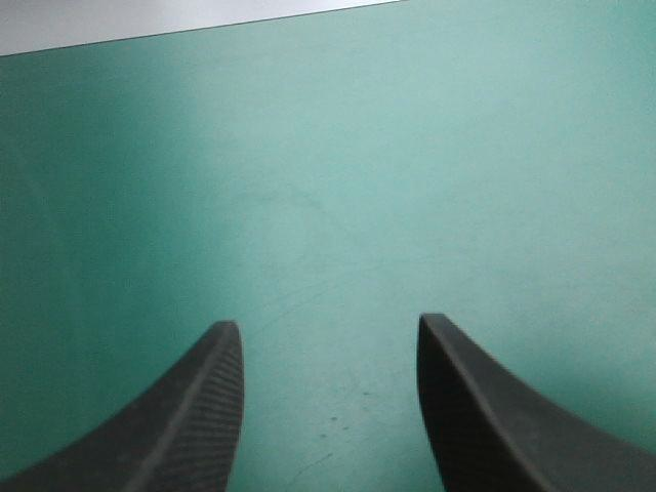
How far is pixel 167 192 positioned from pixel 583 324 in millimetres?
375

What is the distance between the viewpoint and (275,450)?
361 millimetres

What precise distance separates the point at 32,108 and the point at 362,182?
1.077 feet

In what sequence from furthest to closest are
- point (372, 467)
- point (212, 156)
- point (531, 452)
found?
point (212, 156) > point (372, 467) > point (531, 452)

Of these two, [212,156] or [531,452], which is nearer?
[531,452]

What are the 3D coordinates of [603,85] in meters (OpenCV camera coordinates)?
(0.305, -0.148, 0.560)

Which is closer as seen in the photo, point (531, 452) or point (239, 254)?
point (531, 452)

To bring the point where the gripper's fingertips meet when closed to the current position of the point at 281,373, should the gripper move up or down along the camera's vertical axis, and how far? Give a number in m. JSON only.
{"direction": "down", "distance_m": 0.085}

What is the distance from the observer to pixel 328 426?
0.371 metres

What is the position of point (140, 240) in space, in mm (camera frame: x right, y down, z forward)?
(-156, 17, 435)

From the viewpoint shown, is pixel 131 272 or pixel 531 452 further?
pixel 131 272

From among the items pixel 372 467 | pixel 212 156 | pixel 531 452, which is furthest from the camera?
pixel 212 156

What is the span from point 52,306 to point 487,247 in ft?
1.194

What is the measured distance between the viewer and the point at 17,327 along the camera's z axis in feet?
1.283

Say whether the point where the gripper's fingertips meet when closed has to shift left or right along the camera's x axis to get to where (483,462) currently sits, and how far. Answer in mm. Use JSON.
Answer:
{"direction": "right", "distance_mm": 22}

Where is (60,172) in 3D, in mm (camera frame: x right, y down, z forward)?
(-238, -44, 463)

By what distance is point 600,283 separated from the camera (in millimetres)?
442

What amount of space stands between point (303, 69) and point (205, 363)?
491 millimetres

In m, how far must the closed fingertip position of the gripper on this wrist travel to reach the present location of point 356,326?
0.295

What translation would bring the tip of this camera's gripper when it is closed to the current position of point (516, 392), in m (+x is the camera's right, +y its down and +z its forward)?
(0.029, -0.004, -0.038)

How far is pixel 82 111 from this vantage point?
0.499m

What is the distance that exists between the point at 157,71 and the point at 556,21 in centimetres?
46.3

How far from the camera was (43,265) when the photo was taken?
0.417 metres

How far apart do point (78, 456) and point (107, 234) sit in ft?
1.305

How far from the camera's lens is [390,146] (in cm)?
50.2

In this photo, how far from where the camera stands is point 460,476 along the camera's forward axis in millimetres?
91

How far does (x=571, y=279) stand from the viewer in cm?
44.2
